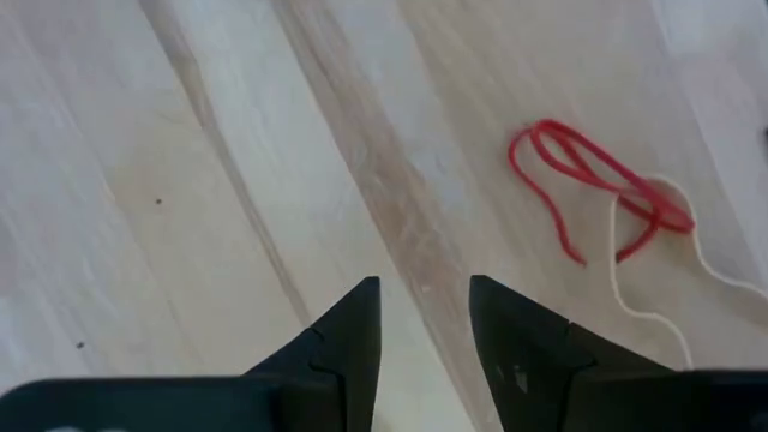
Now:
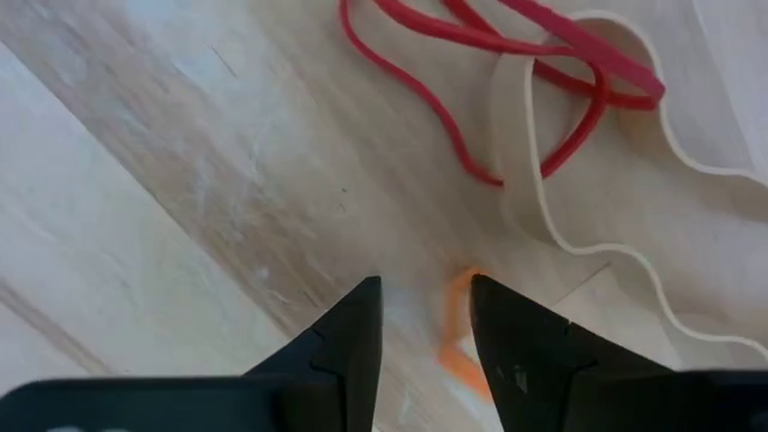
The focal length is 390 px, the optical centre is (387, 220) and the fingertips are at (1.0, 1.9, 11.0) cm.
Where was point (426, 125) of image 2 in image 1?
[545, 219]
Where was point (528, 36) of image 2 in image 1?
[615, 181]
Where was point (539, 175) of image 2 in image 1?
[613, 260]
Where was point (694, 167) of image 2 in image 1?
[715, 276]
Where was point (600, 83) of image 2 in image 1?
[656, 214]
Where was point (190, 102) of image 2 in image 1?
[413, 183]
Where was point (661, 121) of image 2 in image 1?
[694, 243]
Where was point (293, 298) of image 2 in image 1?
[440, 309]
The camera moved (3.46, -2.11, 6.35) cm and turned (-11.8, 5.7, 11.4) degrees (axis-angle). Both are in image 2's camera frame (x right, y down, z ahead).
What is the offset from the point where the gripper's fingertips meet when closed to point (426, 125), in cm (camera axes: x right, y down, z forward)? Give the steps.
In image 1: (545, 219)
Lens distortion: small
Without the rotation = (545, 219) rotated by (11.8, -5.7, -11.4) degrees = (494, 112)
Parallax in x = 494 - 426 = 68 px
Pixels from centre = 494 - 387 = 107 px
Depth = (focal length · move right - pixels from centre · move ahead) / parallax = (390 · 3.46 - 107 · 6.35) / 68 = (1349.4 - 679.45) / 68 = 669.95 / 68 = 9.9 cm
Right of the camera = (x - centre x) · depth / focal length = (426 - 387) · 9.9 / 390 = 1.0 cm
Down from the camera = (y - centre y) · depth / focal length = (125 - 220) · 9.9 / 390 = -2.4 cm
Offset = (right, down, depth) - fingertips = (1.0, -2.4, 9.9) - (1.0, 1.9, 11.0) = (0.0, -4.3, -1.1) cm
If I closed now, would that point be between the fingertips? no
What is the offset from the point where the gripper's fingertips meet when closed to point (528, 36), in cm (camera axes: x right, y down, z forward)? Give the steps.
In image 1: (615, 181)
Lens distortion: small, but the parallax is too slight for a reliable depth
Depth ≈ 9.6 cm
Right of the camera = (x - centre x) · depth / focal length = (528 - 387) · 9.6 / 390 = 3.5 cm
Down from the camera = (y - centre y) · depth / focal length = (36 - 220) · 9.6 / 390 = -4.5 cm
Offset = (right, down, depth) - fingertips = (3.5, -4.5, 9.6) - (1.0, 1.9, 11.0) = (2.5, -6.4, -1.4) cm
If I closed now, would that point be between the fingertips? no
